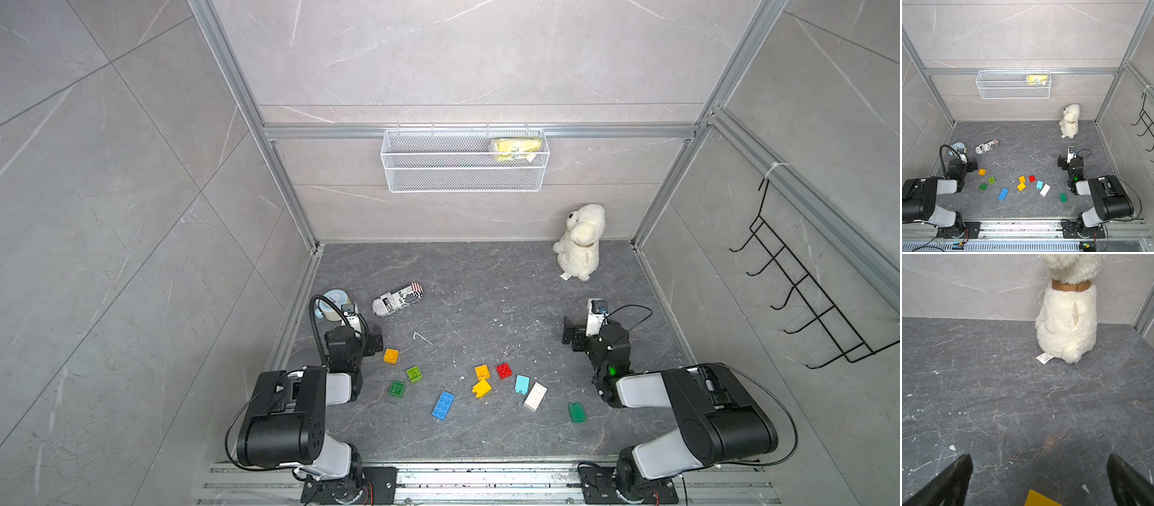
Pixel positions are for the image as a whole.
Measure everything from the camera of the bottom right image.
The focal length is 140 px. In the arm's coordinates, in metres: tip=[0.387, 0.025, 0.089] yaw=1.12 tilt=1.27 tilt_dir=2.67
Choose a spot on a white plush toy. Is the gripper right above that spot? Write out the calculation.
White plush toy: at (1066, 319)
Spot straight below the gripper: (1038, 489)
Gap right in the picture ≈ 0.040 m
Gap up in the picture ≈ 0.207 m
Picture right, in the arm's axes = (cos(yaw), sin(yaw)) = (cos(1.12), sin(1.12)) = (0.436, 0.900)
Picture up, in the arm's axes = (-sin(yaw), cos(yaw)) = (-0.900, 0.436)
Move = gap right × picture right + gap up × picture up = 0.040 × (0.436, 0.900) + 0.207 × (-0.900, 0.436) = (-0.169, 0.126) m
New position = tip + move = (0.387, 0.025) + (-0.169, 0.126) = (0.218, 0.151) m
Length of the move = √((-0.169)² + 0.126²) = 0.211 m
Lined up (within 0.02 m)? 0.211 ≥ 0.02, so no
